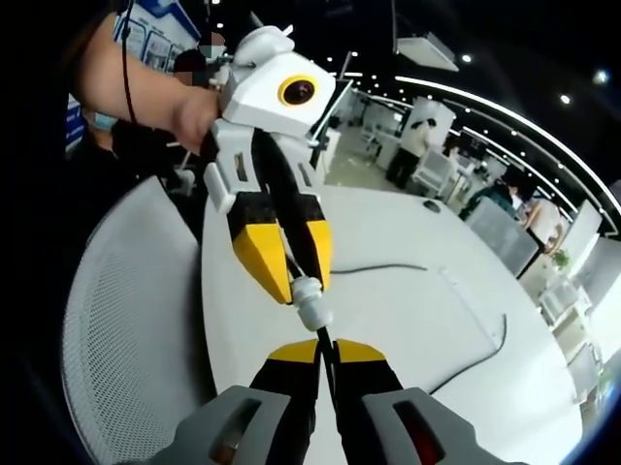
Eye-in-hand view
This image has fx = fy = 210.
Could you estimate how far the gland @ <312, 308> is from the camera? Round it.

4 inches.

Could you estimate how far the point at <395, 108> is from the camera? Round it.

170 inches.

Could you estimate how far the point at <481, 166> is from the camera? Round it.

118 inches.

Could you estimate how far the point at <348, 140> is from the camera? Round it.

180 inches.

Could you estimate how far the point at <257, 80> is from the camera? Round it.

4 inches.

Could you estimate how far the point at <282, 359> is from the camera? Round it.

3 inches.

